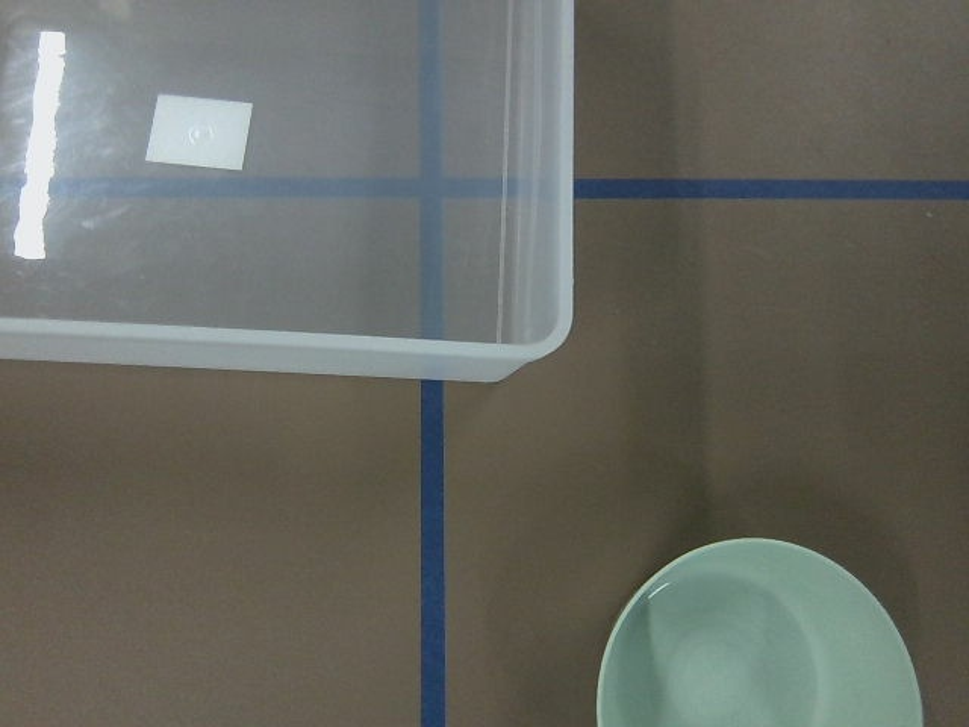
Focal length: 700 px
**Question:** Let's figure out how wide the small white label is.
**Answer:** 4 cm

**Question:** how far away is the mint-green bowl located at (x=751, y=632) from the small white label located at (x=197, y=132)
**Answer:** 33 cm

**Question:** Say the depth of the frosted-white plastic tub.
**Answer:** 32 cm

